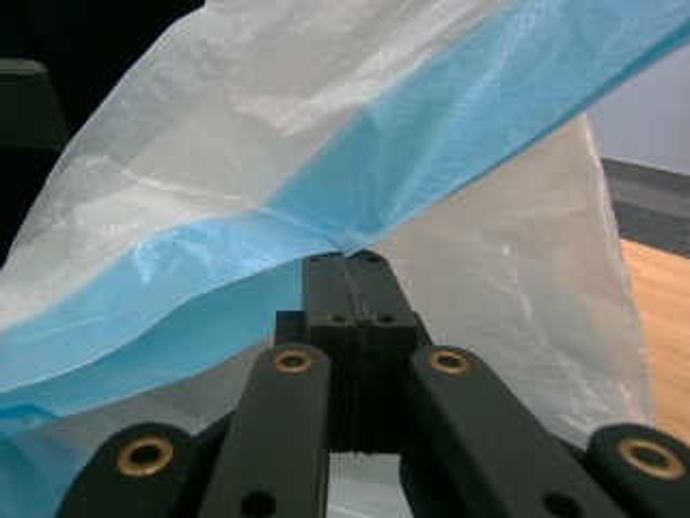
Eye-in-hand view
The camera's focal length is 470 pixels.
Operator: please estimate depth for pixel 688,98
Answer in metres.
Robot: 1.512 m.
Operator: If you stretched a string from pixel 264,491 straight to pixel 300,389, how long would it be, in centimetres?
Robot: 1.7 cm.
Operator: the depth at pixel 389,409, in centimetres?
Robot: 8.1 cm.
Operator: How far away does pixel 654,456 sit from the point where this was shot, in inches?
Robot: 2.3 in.
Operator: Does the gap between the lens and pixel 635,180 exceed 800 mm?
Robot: Yep.
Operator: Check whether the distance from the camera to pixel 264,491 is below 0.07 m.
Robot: Yep.
